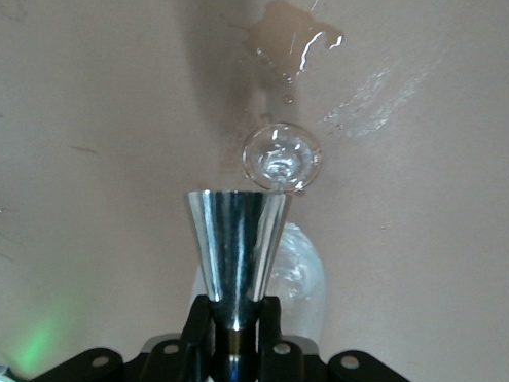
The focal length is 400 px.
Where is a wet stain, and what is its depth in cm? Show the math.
Location: (282, 38)
Opposite edges: (270, 65), (311, 14)
Apparent size = √((311 - 270)² + (65 - 14)²) = 65 px
Real size ≈ 4.6 cm
Depth = focal length · real size / apparent size = 400 · 4.6 / 65 = 28.3 cm
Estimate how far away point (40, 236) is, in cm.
45.5
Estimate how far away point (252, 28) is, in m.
0.287
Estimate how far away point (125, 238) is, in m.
0.439
